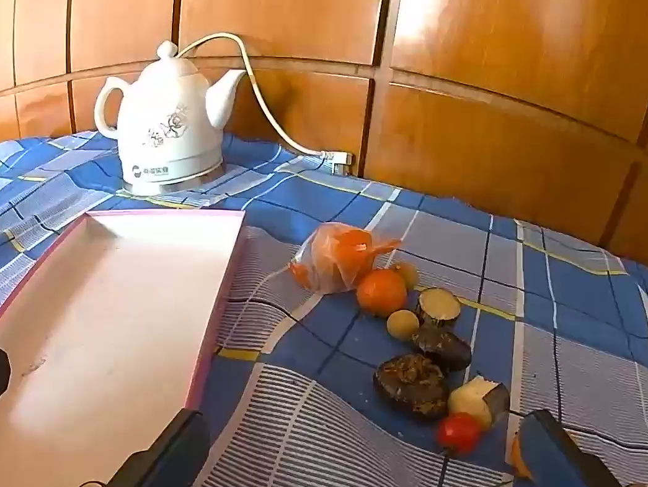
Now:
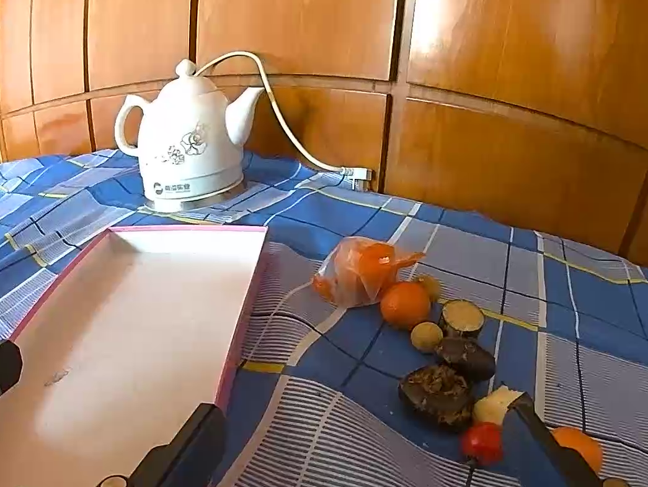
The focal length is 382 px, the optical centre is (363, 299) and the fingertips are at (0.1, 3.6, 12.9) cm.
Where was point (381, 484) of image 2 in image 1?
[355, 474]
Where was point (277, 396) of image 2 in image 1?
[252, 384]
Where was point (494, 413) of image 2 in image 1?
[468, 404]
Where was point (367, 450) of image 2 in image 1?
[341, 440]
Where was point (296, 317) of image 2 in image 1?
[272, 304]
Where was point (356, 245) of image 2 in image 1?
[334, 231]
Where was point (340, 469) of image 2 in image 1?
[314, 459]
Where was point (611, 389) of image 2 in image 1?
[587, 381]
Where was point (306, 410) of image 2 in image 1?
[281, 399]
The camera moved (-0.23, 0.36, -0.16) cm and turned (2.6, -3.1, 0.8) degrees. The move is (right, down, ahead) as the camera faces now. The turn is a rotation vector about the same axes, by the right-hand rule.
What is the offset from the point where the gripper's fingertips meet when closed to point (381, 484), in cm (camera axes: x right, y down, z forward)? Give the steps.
Same point in image 1: (355, 474)
Lens distortion: too large to triangulate
Depth by eye ~ 17.2 cm
Right of the camera ~ 0.9 cm
Down from the camera ~ 9.1 cm
From the fingertips = (right, down, depth) - fingertips = (0.9, 9.1, 17.2) - (0.1, 3.6, 12.9) = (0.8, 5.5, 4.3) cm
If I closed now, would that point be between the fingertips? no
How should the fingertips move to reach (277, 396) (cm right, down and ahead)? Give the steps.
Same point in image 1: (252, 384)
Lens distortion: small
With the camera's turn undone = (252, 384) rotated by (-2.6, 3.1, -0.8) degrees = (274, 402)
Parallax in y = 402 - 396 = 6 px, too small to triangulate
Depth by eye ~ 22.3 cm
Right of the camera ~ -5.2 cm
Down from the camera ~ 5.9 cm
From the fingertips = (right, down, depth) - fingertips = (-5.2, 5.9, 22.3) - (0.1, 3.6, 12.9) = (-5.3, 2.3, 9.4) cm
If I closed now, would that point be between the fingertips? no
